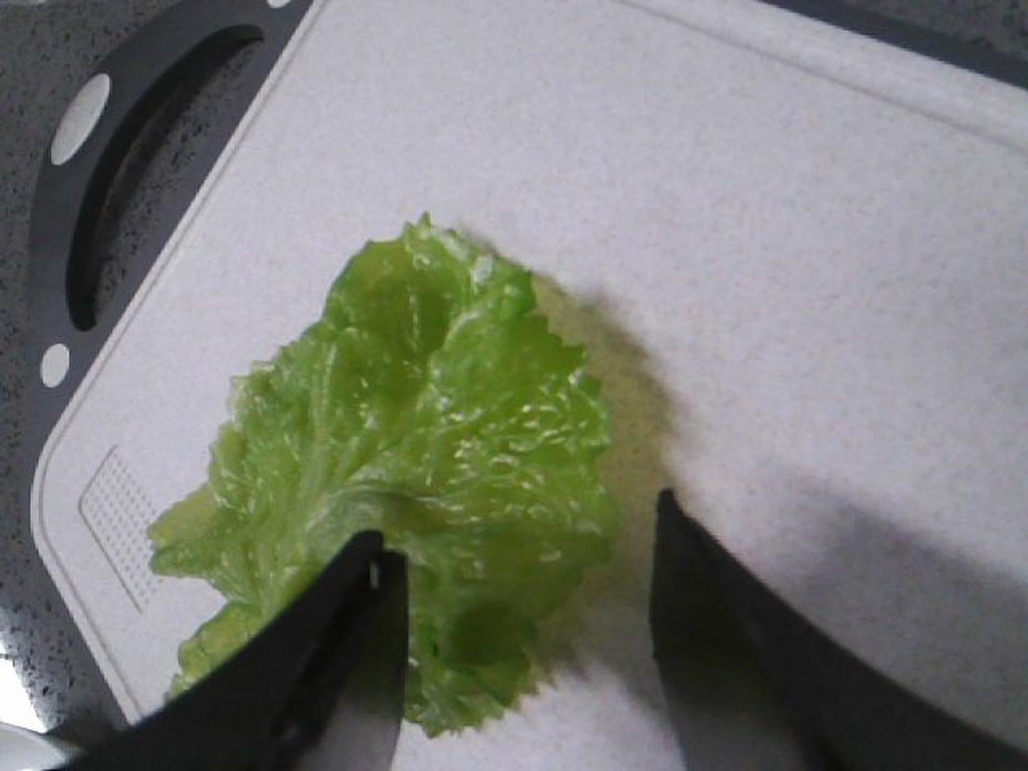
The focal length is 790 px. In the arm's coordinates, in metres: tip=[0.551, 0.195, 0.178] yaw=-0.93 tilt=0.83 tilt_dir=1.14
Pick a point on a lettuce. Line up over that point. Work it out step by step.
Lettuce: at (429, 418)
Where the gripper would land: (637, 598)
Error right in the image ≈ -0.033 m
Error up in the image ≈ 0.036 m
Image right, in the arm's axes = (cos(yaw), sin(yaw)) = (cos(-0.93), sin(-0.93)) = (0.598, -0.802)
Image up, in the arm's axes = (-sin(yaw), cos(yaw)) = (0.802, 0.598)
Move = error right × image right + error up × image up = -0.033 × (0.598, -0.802) + 0.036 × (0.802, 0.598) = (0.009, 0.048) m
Goal = tip + move = (0.551, 0.195) + (0.009, 0.048) = (0.560, 0.243) m
Distance to move = √(0.009² + 0.048²) = 0.049 m
Lined up already (within 0.02 m)? 0.049 ≥ 0.02, so no
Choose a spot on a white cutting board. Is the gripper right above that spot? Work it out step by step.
White cutting board: at (773, 199)
Where the gripper would land: (637, 598)
Error right in the image ≈ 0.036 m
Error up in the image ≈ 0.074 m
Image right, in the arm's axes = (cos(yaw), sin(yaw)) = (cos(-0.93), sin(-0.93)) = (0.598, -0.802)
Image up, in the arm's axes = (-sin(yaw), cos(yaw)) = (0.802, 0.598)
Move = error right × image right + error up × image up = 0.036 × (0.598, -0.802) + 0.074 × (0.802, 0.598) = (0.081, 0.015) m
Goal = tip + move = (0.551, 0.195) + (0.081, 0.015) = (0.632, 0.210) m
Distance to move = √(0.081² + 0.015²) = 0.082 m
Lined up (within 0.02 m)? 0.082 ≥ 0.02, so no
